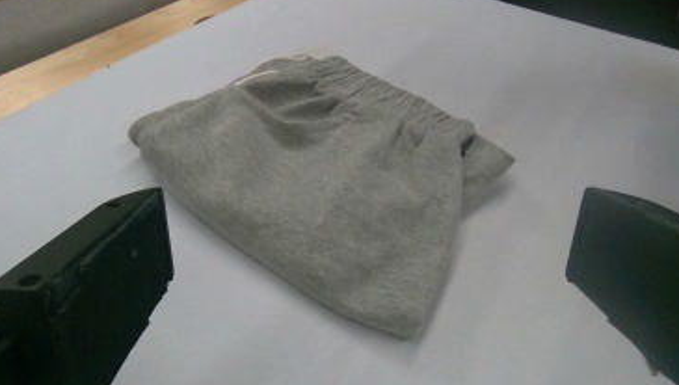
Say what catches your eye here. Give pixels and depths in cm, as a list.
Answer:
- garment (332, 186): 24.8 cm

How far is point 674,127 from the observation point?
35.9cm

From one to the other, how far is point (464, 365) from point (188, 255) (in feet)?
0.559

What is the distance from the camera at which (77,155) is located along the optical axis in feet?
0.975

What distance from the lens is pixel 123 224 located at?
0.071 metres

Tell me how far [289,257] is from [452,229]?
0.098 meters

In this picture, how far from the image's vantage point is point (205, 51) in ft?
1.325

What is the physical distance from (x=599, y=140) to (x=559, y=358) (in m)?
0.207

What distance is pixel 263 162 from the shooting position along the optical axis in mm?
268

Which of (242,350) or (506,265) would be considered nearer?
(242,350)

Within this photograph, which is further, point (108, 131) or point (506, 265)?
point (108, 131)

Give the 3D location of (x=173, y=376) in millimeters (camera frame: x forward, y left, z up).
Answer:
(199, 84, -93)

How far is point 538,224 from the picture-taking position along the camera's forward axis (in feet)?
0.918

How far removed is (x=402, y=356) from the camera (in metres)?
0.214

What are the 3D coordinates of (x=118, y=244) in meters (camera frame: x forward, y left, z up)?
(0.068, 0.038, -0.009)

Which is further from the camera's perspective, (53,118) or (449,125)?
(53,118)

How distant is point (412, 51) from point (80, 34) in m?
1.860

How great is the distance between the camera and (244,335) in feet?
0.707
